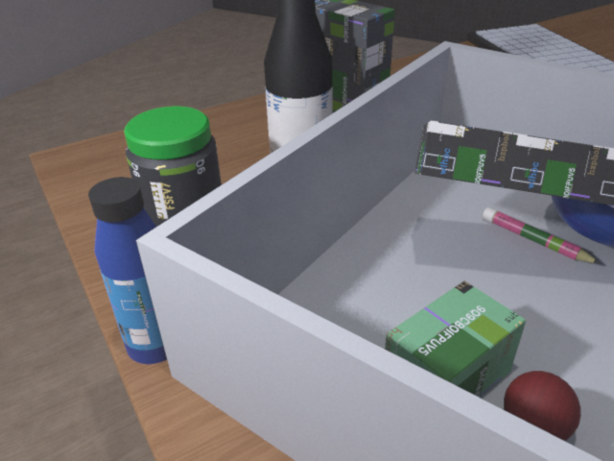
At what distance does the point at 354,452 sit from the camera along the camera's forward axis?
0.953 ft

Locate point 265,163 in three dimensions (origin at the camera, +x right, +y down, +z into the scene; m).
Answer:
(-0.029, -0.046, 0.384)

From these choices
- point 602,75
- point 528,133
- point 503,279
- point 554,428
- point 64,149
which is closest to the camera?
point 554,428

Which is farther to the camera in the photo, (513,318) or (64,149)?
(64,149)

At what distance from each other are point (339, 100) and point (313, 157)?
15.6 centimetres

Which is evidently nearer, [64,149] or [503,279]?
[503,279]

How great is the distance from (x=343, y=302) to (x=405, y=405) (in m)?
0.199

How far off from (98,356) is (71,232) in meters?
1.105

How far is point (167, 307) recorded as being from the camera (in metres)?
0.339

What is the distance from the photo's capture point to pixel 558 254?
481mm

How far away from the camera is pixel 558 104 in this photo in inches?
20.65

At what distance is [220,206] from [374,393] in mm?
157

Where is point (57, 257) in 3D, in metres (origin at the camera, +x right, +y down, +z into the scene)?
(-0.829, 0.091, 1.863)

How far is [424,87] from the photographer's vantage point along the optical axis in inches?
21.38

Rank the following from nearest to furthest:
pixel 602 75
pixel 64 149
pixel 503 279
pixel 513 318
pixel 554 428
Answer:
pixel 554 428, pixel 513 318, pixel 503 279, pixel 602 75, pixel 64 149

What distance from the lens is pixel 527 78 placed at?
530 millimetres

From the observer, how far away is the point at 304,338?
0.264m

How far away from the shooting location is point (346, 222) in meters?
0.506

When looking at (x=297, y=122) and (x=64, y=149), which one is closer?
(x=297, y=122)

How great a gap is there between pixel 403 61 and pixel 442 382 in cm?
70.5

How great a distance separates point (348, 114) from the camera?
17.40 inches

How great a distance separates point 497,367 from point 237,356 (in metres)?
0.168

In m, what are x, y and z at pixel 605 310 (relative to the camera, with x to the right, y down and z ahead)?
(0.227, 0.061, 0.427)
